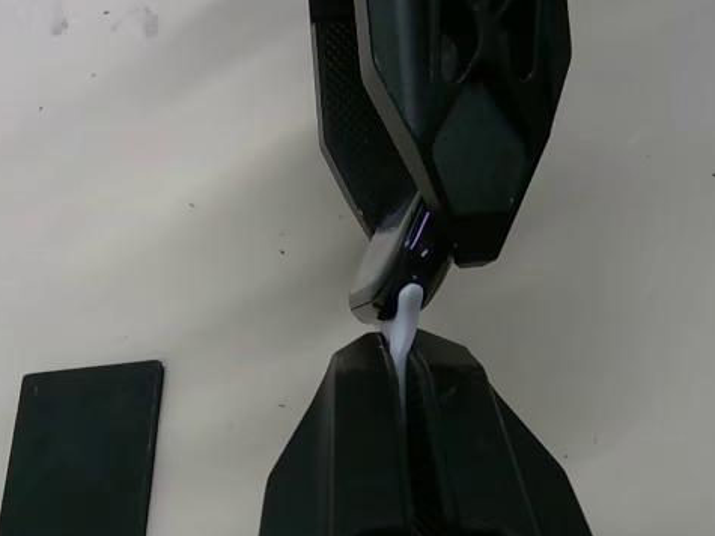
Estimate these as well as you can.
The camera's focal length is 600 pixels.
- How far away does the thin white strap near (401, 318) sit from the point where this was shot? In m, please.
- It's roughly 0.090 meters from the lens.
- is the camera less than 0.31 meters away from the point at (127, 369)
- yes
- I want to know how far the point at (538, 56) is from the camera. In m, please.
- I'd estimate 0.080 meters.
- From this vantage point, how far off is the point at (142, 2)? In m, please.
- I'd estimate 0.269 meters.
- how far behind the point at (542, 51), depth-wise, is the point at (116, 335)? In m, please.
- About 0.121 meters.
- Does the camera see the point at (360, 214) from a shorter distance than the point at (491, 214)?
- no
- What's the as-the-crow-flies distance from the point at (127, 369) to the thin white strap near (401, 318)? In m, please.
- Roughly 0.131 meters in a straight line.
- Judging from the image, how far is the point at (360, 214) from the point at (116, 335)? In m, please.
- My estimate is 0.114 meters.
